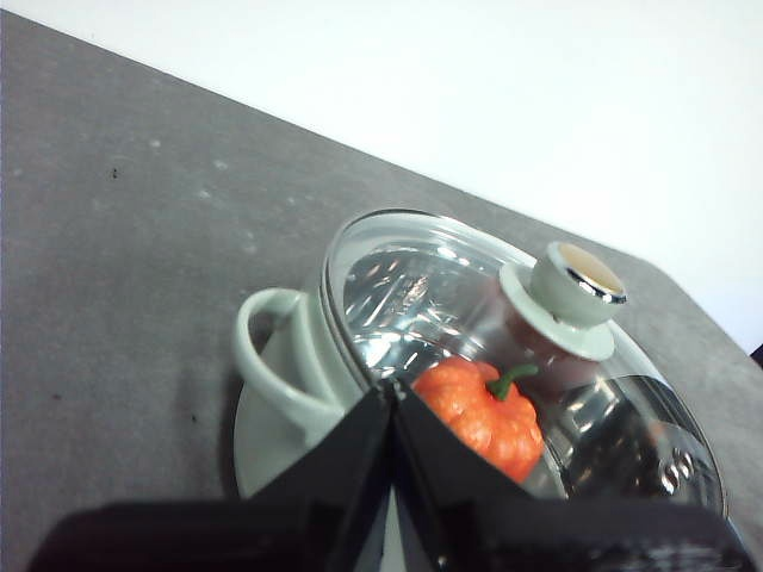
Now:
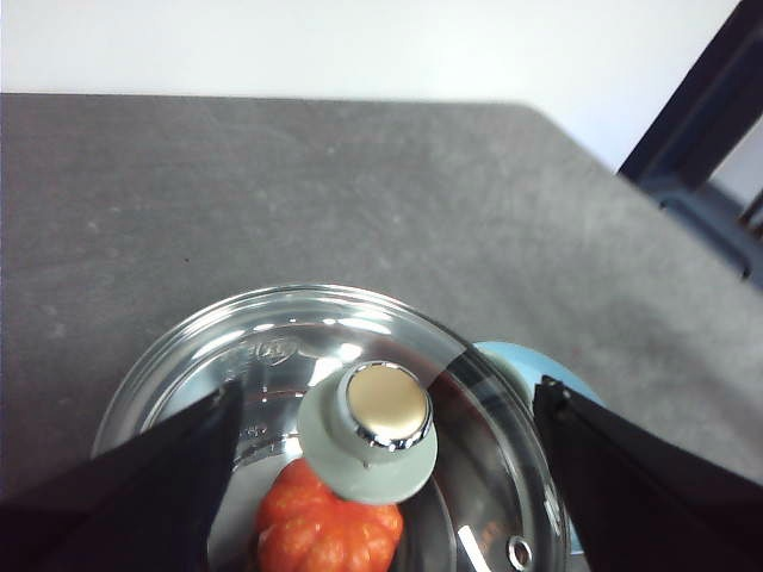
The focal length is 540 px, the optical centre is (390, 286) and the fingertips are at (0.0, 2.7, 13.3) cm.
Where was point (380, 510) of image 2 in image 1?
[527, 419]
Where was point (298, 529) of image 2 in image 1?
[457, 393]
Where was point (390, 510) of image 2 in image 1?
[534, 426]
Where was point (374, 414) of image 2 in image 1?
[580, 269]
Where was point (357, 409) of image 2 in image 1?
[566, 260]
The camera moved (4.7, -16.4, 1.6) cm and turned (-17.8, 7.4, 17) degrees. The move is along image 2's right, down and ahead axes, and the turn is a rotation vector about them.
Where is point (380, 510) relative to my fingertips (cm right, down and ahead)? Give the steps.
Match in image 1: (527, 419)
Lens distortion: small
Without the rotation = (527, 419) rotated by (17.8, -7.4, -17) degrees = (461, 216)
Parallax in y = 216 - 510 = -294 px
Pixels from centre = 216 - 286 = -70 px
Depth = (focal length * move down - pixels from centre * move ahead) / parallax = (540 * (-16.4) - (-70) * 1.6) / (-294) = (-8856 - (-112)) / (-294) = -8744 / (-294) = 29.7 cm
Right of the camera = (x - centre x) * depth / focal length = (380 - 390) * 29.7 / 540 = -0.6 cm
Down from the camera = (y - centre y) * depth / focal length = (510 - 286) * 29.7 / 540 = 12.3 cm
From the fingertips = (right, down, depth) - fingertips = (-0.6, 12.3, 29.7) - (0.0, 2.7, 13.3) = (-0.6, 9.6, 16.4) cm
Is that point where the fingertips would close? no
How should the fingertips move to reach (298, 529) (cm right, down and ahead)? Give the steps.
Match in image 1: (457, 393)
Lens distortion: small
Without the rotation = (457, 393) rotated by (17.8, -7.4, -17) degrees = (390, 212)
Parallax in y = 212 - 529 = -317 px
Pixels from centre = 212 - 286 = -74 px
Depth = (focal length * move down - pixels from centre * move ahead) / parallax = (540 * (-16.4) - (-74) * 1.6) / (-317) = (-8856 - (-118.4)) / (-317) = -8737.6 / (-317) = 27.6 cm
Right of the camera = (x - centre x) * depth / focal length = (298 - 390) * 27.6 / 540 = -4.7 cm
Down from the camera = (y - centre y) * depth / focal length = (529 - 286) * 27.6 / 540 = 12.4 cm
From the fingertips = (right, down, depth) - fingertips = (-4.7, 12.4, 27.6) - (0.0, 2.7, 13.3) = (-4.7, 9.7, 14.3) cm
Is that point where the fingertips would close? no
